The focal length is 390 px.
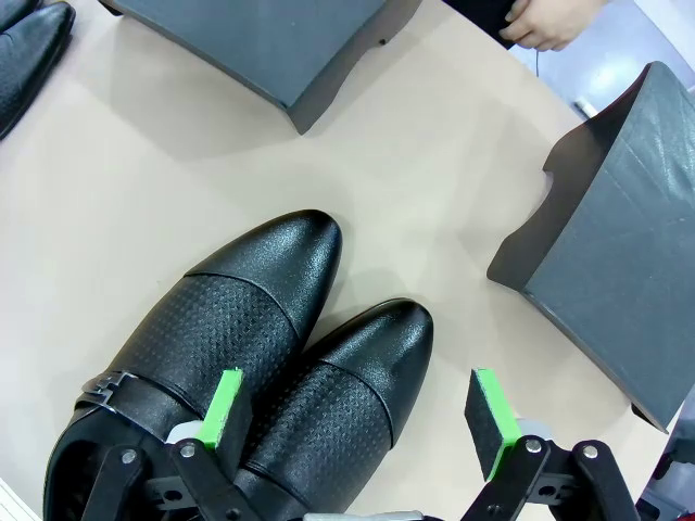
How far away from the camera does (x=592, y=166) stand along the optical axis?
230 mm

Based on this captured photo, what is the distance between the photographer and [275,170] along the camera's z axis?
269 mm

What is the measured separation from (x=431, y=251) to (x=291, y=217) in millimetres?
107

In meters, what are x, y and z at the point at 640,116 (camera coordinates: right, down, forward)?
(0.214, -0.111, 0.217)

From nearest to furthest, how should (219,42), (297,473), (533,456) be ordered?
(533,456) < (297,473) < (219,42)

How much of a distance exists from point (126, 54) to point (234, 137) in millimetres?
137

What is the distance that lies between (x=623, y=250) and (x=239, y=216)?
0.875ft

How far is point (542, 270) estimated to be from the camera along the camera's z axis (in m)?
0.223

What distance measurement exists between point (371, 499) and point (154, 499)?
7.82 inches

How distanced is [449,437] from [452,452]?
1.2cm

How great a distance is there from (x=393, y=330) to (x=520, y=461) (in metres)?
0.140

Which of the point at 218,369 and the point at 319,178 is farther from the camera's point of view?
the point at 319,178

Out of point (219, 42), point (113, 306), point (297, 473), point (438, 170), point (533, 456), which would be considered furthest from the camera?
point (438, 170)

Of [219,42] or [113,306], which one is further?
[113,306]

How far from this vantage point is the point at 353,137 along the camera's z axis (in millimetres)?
282

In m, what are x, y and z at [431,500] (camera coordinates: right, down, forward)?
(0.062, 0.174, 0.253)

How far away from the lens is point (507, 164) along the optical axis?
0.993ft

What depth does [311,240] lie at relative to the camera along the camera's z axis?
22.6cm

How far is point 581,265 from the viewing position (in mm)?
224

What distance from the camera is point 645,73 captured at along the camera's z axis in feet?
0.721

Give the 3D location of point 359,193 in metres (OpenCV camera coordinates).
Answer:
(0.008, -0.053, 0.277)

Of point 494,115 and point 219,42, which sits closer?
point 219,42

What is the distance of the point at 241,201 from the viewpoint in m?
0.262
